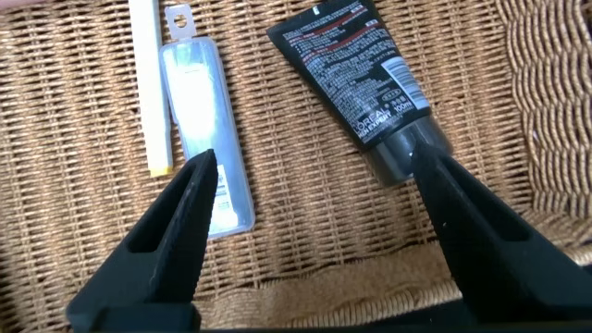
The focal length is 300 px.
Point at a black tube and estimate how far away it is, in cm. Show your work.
Position in the image: (365, 79)
Edge pixels: (330, 108), (407, 65)
Apparent span = √((407 - 330)² + (108 - 65)²) = 88 px
Actual span ≈ 5.1 cm
Depth = focal length × actual span / apparent span = 300 × 5.1 / 88 = 17.4 cm
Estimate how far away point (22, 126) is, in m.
0.199
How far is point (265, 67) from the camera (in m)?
0.204
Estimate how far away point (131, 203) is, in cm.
20.1
